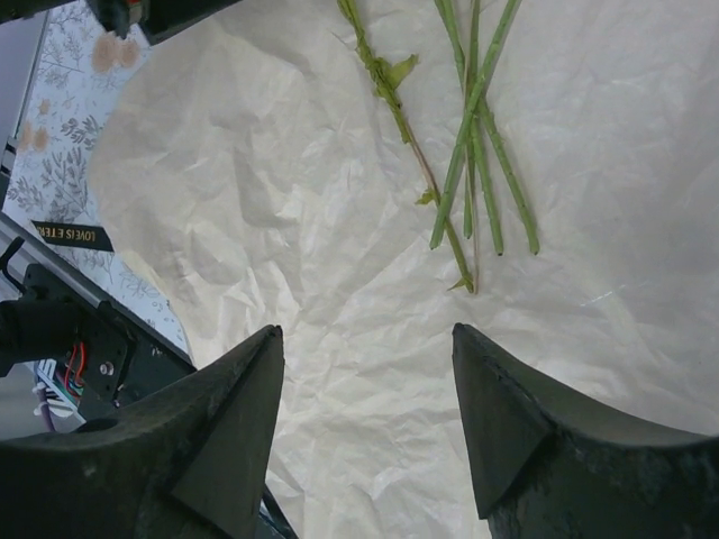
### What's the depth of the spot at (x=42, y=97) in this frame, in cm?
57.3 centimeters.

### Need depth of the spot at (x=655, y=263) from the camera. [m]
0.267 meters.

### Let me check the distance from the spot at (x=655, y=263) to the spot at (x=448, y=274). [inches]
4.8 inches.

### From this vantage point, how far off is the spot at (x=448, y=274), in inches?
12.7 inches.

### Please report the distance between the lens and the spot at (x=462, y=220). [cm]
32.0 centimeters.

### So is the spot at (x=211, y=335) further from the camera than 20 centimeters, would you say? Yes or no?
Yes.

